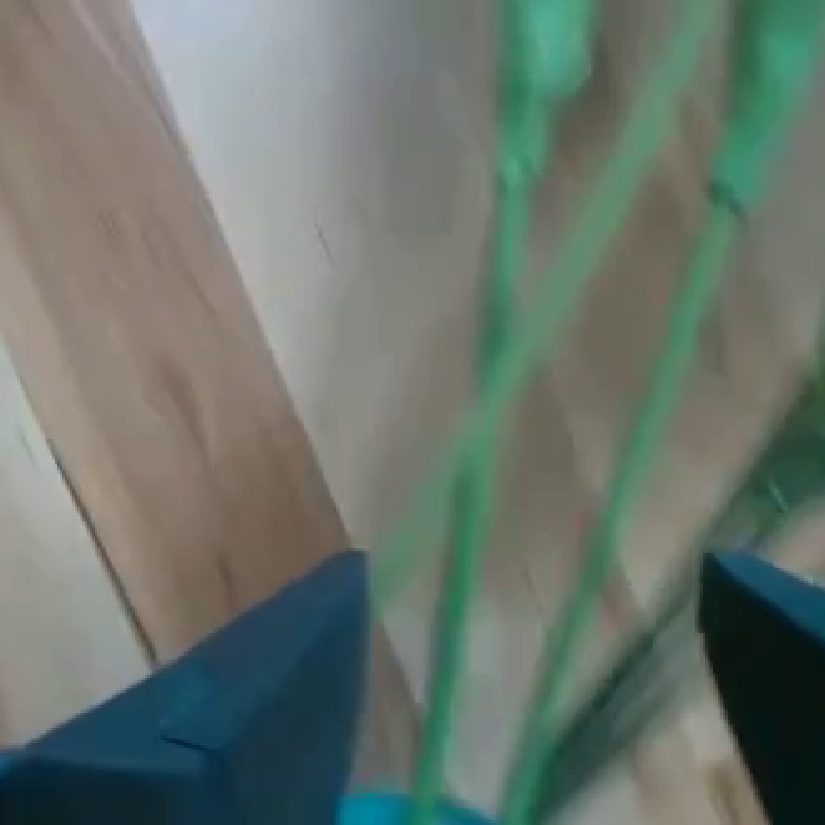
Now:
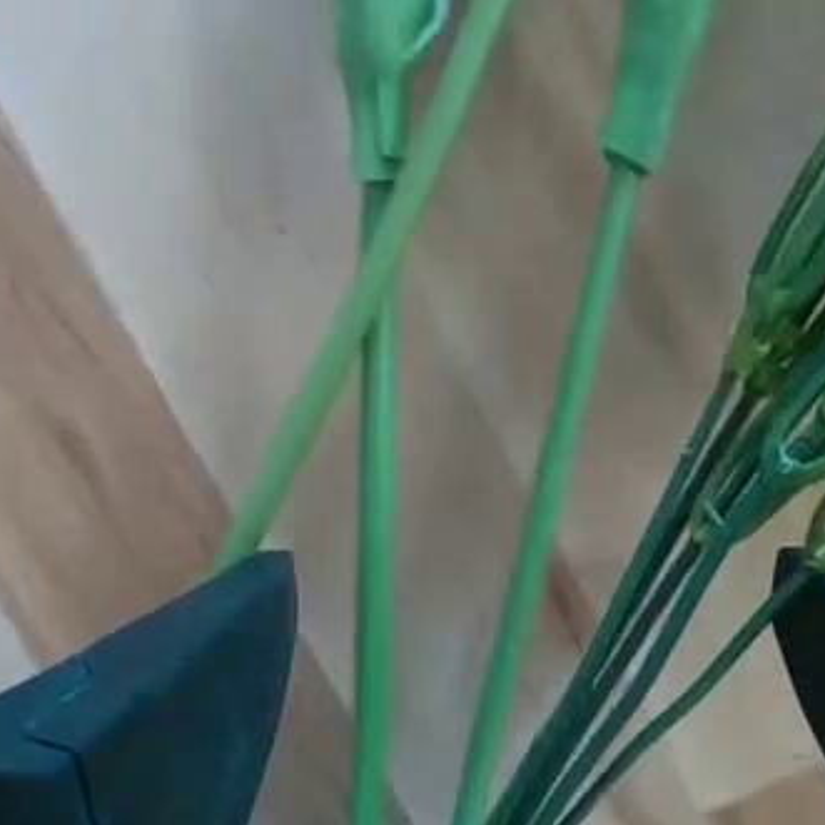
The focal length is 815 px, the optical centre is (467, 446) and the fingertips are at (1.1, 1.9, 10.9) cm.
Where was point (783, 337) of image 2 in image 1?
out of view
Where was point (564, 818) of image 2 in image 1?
[594, 765]
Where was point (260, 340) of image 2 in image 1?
[371, 316]
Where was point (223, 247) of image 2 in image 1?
[350, 231]
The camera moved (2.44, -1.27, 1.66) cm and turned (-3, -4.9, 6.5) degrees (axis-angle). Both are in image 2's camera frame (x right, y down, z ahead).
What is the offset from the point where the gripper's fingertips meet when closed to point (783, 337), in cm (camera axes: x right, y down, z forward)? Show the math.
Same point in image 1: out of view, so can't triangulate
Estimated depth ≈ 9.8 cm
Right of the camera = (x - centre x) × depth / focal length = (783 - 467) × 9.8 / 815 = 3.8 cm
Down from the camera = (y - centre y) × depth / focal length = (337 - 446) × 9.8 / 815 = -1.3 cm
From the fingertips = (right, down, depth) - fingertips = (3.8, -1.3, 9.8) - (1.1, 1.9, 10.9) = (2.7, -3.2, -1.1) cm
Is that point where the fingertips would close? no
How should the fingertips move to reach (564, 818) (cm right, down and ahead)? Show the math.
Same point in image 1: (594, 765)
Lens distortion: small
Corrected for the turn = (594, 765) rotated by (3, 4.9, -6.5) degrees = (697, 702)
Shift in x = 697 - 564 = 133 px
Pixels from centre = 697 - 467 = 230 px
Depth = (focal length × move right - pixels from centre × move ahead) / shift = (815 × 2.44 - 230 × 1.66) / 133 = (1988.6 - 381.8) / 133 = 1606.8 / 133 = 12.1 cm
Right of the camera = (x - centre x) × depth / focal length = (564 - 467) × 12.1 / 815 = 1.4 cm
Down from the camera = (y - centre y) × depth / focal length = (818 - 446) × 12.1 / 815 = 5.5 cm
From the fingertips = (right, down, depth) - fingertips = (1.4, 5.5, 12.1) - (1.1, 1.9, 10.9) = (0.3, 3.6, 1.2) cm
Is that point where the fingertips would close? no
